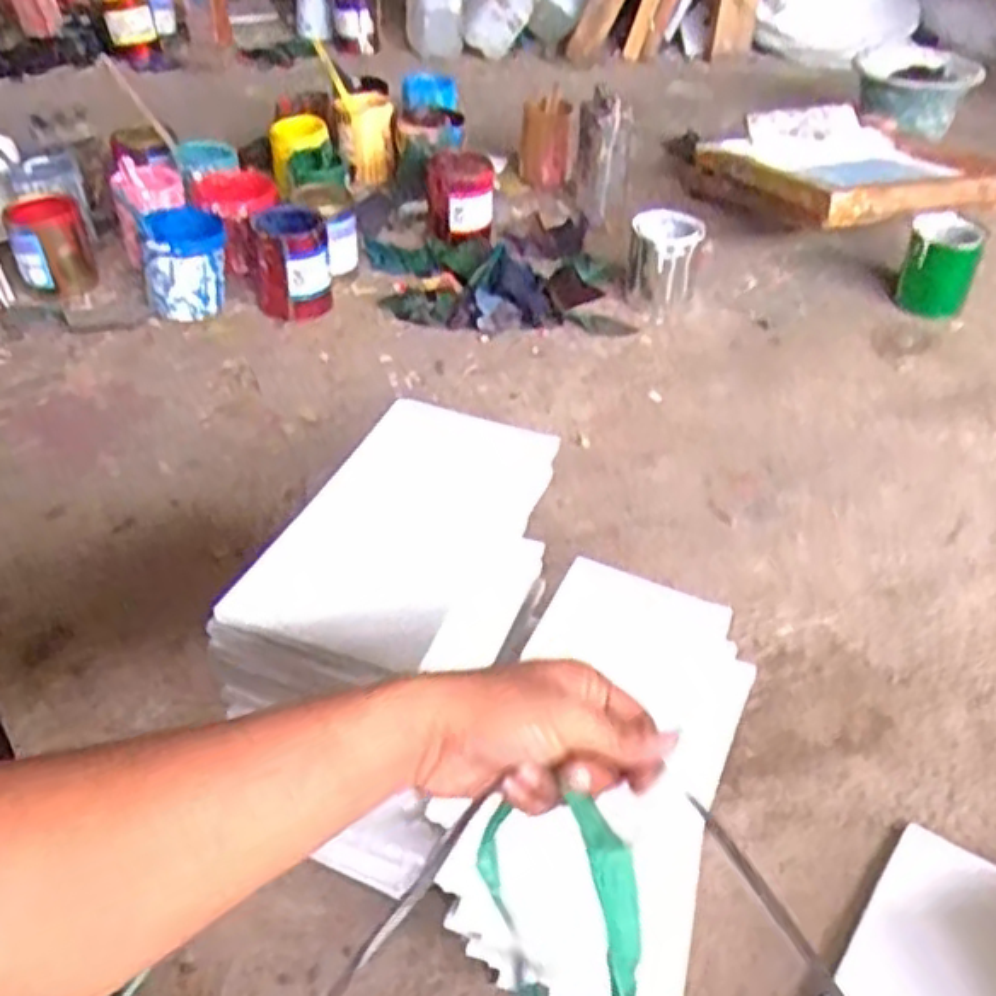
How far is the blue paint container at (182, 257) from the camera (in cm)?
147.1
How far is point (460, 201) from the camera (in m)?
1.622
